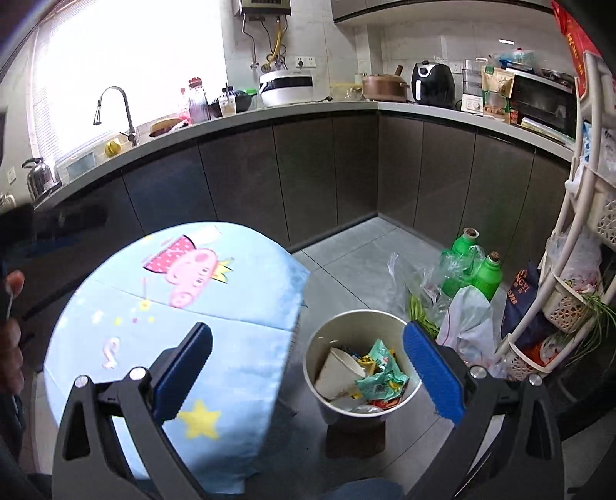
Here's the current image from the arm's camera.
Range to the spot at (469, 200)?
Answer: 956 mm
Depth-wise, which is further back, the spot at (467, 235) or the spot at (396, 445)?
Answer: the spot at (467, 235)
Which of the spot at (359, 232) and the spot at (320, 193) is at the greater distance from the camera?
Answer: the spot at (359, 232)
600 mm — is the spot at (244, 272) closer than that to the camera? Reply YES or NO.
Answer: YES
What's the distance to the spot at (243, 326) from the camera position?
Answer: 289 mm
how far is the spot at (359, 232) from the spot at (469, 200) in real life
Answer: 718 mm
